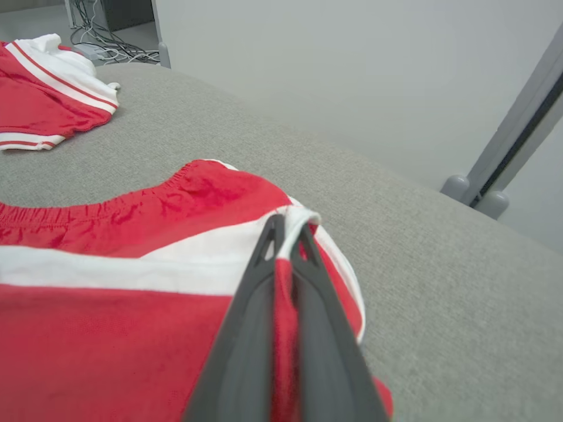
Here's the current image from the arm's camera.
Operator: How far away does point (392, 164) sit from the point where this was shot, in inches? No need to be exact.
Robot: 23 in
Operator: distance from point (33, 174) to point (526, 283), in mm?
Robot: 416 mm
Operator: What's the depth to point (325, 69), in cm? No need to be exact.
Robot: 58 cm
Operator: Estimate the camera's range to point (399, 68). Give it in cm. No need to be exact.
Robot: 49 cm
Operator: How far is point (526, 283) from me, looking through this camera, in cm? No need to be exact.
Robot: 21 cm
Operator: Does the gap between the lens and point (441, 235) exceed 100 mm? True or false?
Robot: True
